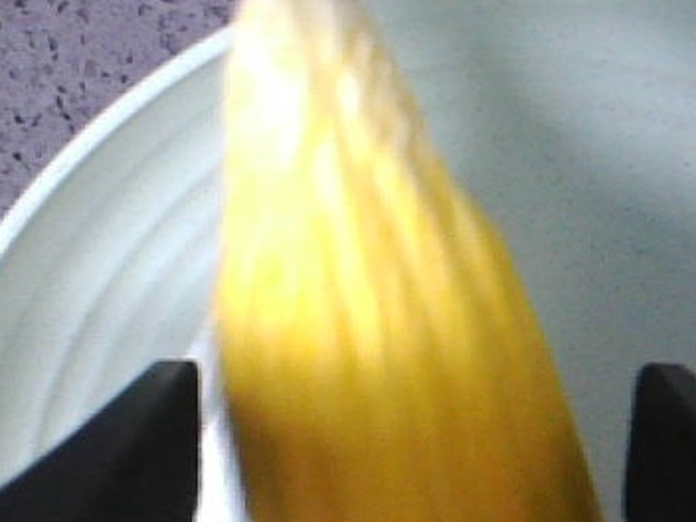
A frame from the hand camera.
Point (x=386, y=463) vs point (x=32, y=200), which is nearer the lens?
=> point (x=386, y=463)
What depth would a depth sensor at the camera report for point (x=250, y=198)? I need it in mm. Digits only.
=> 111
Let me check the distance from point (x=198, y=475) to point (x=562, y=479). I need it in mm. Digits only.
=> 43
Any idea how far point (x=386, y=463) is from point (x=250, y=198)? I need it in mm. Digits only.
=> 34
